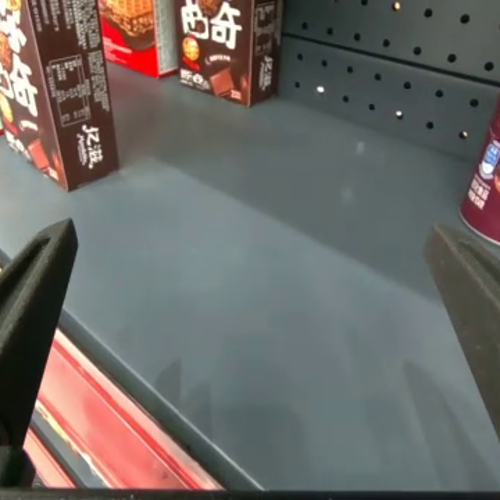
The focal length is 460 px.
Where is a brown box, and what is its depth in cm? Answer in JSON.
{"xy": [228, 28], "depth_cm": 41.7}
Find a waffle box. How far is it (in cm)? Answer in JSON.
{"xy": [39, 43], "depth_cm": 26.7}
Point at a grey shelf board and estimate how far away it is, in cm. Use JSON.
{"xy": [256, 311], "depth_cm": 25.2}
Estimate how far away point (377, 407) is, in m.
0.208
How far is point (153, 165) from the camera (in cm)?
36.2
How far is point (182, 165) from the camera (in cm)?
36.3
